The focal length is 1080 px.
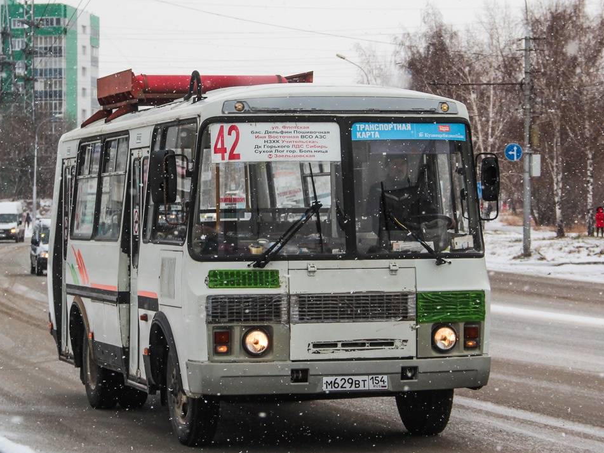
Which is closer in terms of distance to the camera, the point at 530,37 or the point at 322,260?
the point at 322,260

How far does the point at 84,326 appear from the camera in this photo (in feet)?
33.4

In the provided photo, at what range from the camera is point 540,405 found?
31.0 ft

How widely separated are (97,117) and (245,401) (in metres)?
4.60

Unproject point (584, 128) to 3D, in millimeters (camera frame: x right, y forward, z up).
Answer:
(14452, 55155, 5035)

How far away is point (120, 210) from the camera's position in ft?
29.8

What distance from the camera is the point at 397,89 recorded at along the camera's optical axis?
794 centimetres

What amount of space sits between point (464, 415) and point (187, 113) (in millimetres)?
3434

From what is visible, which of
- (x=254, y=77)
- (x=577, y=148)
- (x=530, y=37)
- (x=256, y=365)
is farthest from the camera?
(x=577, y=148)

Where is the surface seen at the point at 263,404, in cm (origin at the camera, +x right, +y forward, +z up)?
(-36, 1014, -167)

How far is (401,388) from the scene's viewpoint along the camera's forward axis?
7.29 meters

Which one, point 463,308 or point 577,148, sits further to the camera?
point 577,148

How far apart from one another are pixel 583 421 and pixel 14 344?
9505mm

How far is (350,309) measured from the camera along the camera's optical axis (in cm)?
727

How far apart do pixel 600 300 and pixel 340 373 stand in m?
17.0

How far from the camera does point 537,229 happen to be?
221 feet

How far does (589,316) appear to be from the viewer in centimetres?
1918

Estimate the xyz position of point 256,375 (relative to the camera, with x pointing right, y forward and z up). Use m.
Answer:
(-0.30, 7.14, -0.98)

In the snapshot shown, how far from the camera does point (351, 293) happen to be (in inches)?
286

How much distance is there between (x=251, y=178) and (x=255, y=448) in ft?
6.28

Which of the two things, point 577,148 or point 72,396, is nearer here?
point 72,396

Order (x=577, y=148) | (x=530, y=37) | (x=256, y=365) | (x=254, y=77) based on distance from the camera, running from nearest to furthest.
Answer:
(x=256, y=365) < (x=254, y=77) < (x=530, y=37) < (x=577, y=148)

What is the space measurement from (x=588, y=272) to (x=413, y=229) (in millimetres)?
28099
